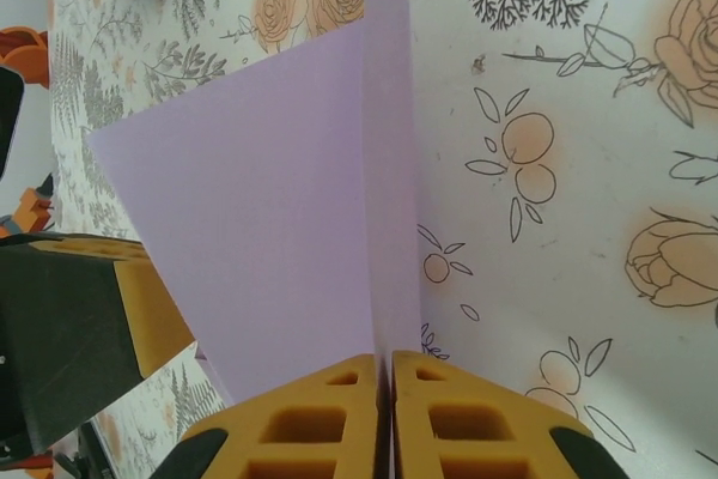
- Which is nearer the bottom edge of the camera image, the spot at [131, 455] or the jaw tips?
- The spot at [131, 455] is nearer the bottom of the camera image than the jaw tips.
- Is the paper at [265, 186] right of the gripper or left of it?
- Left, I think.
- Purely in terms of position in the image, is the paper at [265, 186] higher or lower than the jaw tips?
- In the image, the paper at [265, 186] appears higher than the jaw tips.
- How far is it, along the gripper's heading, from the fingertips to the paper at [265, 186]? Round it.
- About 0.04 m along the axis.
